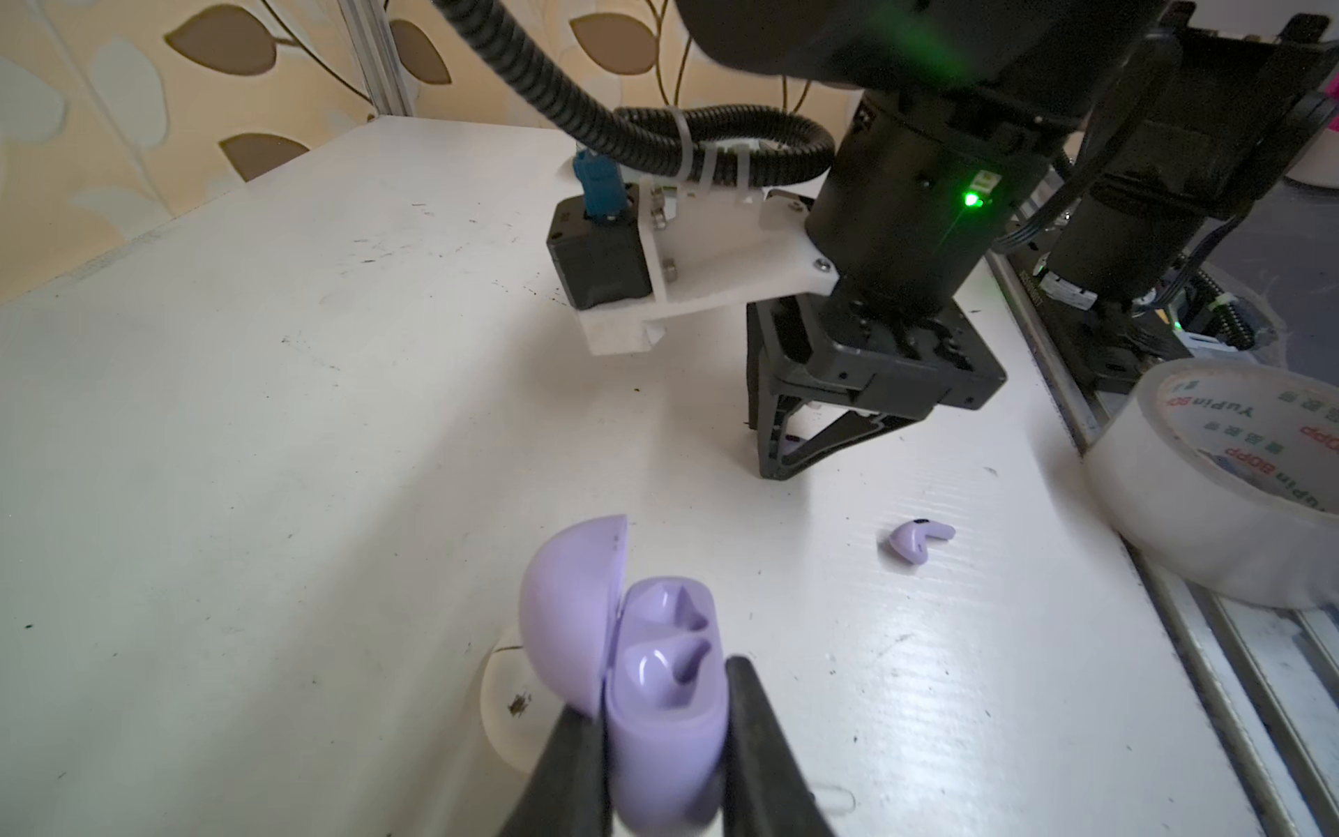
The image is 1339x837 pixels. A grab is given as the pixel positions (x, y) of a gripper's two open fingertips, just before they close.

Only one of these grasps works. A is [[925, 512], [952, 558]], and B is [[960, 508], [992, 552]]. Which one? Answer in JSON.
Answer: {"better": "A", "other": "misses"}

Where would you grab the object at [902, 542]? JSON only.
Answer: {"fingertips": [[906, 510], [952, 588]]}

